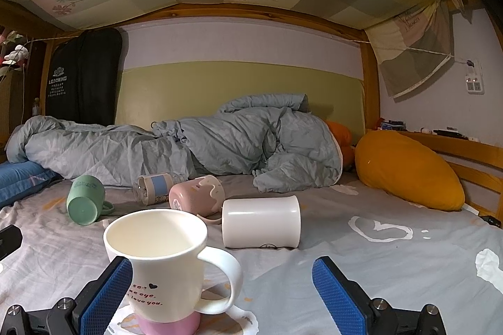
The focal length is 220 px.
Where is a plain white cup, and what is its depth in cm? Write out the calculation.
Position in the image: (261, 221)
Opposite edges: (221, 222), (300, 221)
Span in pixels = sqrt((300 - 221)^2 + (222 - 221)^2) = 79 px
Physical span ≈ 11.0 cm
Depth = focal length * physical span / span in pixels = 220 * 11.0 / 79 = 30.6 cm
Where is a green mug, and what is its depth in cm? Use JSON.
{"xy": [86, 203], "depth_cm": 37.5}
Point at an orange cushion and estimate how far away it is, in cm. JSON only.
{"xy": [393, 163], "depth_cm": 54.7}
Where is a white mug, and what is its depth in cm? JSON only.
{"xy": [163, 242], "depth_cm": 18.4}
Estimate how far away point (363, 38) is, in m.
0.859
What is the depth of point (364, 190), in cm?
61.9
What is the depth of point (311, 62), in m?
0.974
